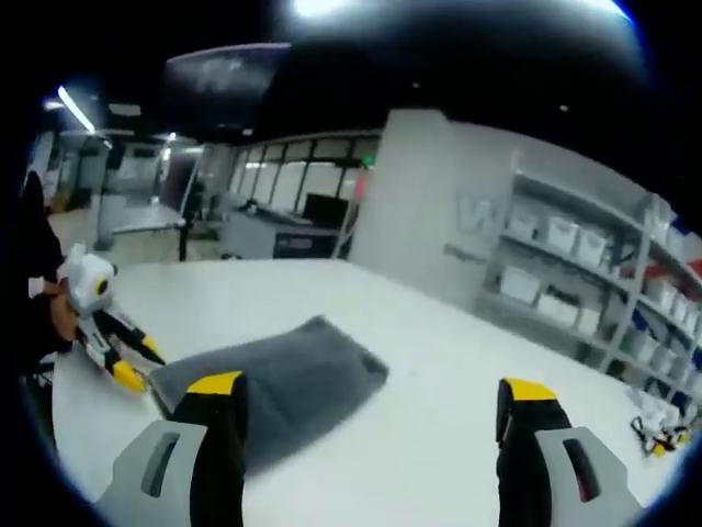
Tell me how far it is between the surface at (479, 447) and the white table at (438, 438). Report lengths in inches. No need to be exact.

~3 in.

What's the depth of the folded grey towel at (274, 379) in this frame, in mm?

~284 mm.

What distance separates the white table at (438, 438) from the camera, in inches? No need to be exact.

~10 in.

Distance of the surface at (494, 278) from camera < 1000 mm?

No.

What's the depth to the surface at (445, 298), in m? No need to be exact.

~2.54 m.

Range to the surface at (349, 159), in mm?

~3940 mm.

